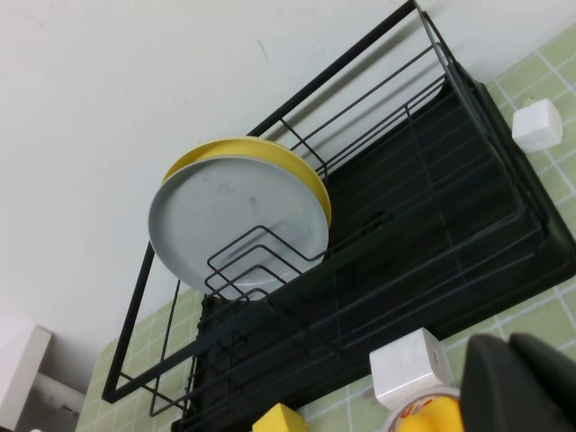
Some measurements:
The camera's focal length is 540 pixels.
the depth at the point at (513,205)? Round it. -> 47 cm or so.
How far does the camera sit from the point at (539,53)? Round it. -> Somewhere near 60 cm.
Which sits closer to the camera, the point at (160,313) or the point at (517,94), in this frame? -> The point at (517,94), it seems.
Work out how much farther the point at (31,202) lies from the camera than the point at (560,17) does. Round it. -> 19 cm more distance.
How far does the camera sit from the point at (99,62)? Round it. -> Estimated at 67 cm.
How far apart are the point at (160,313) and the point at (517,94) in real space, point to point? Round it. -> Best guess: 61 cm.
